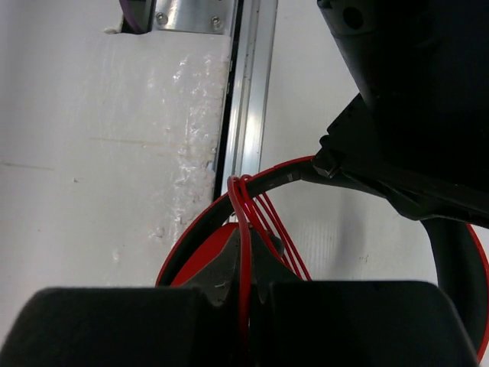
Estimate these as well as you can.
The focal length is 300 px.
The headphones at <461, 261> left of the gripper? No
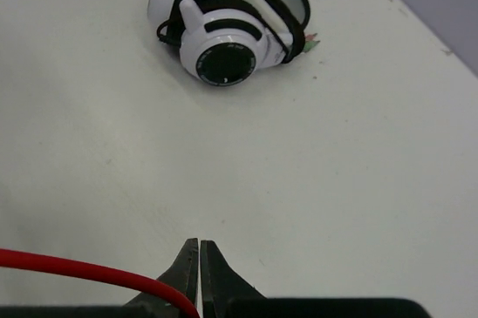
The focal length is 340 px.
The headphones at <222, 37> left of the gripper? No
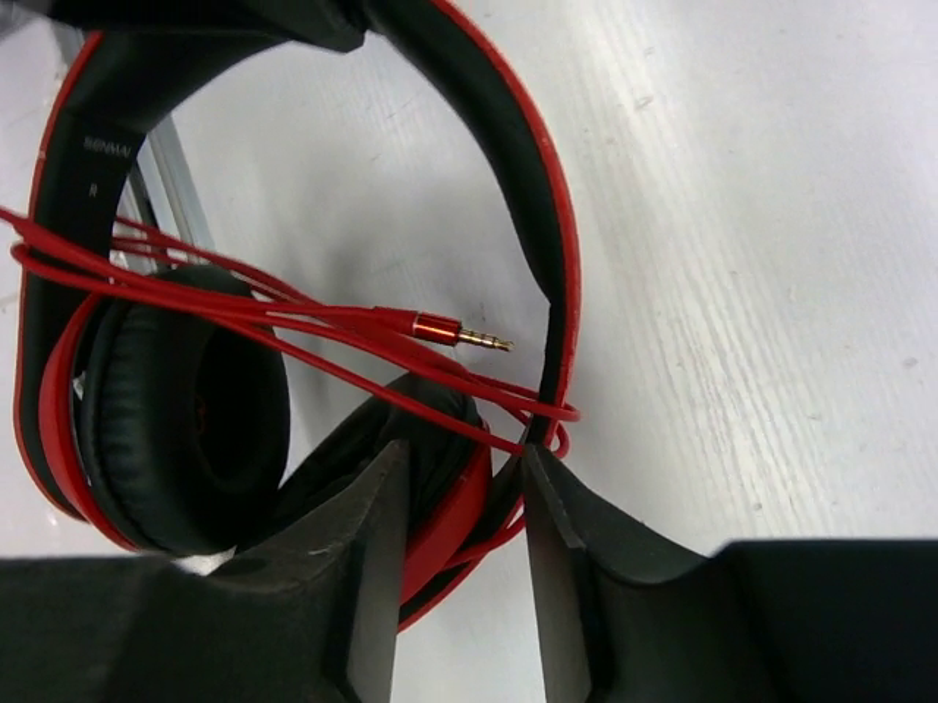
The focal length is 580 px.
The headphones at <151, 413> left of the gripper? Yes
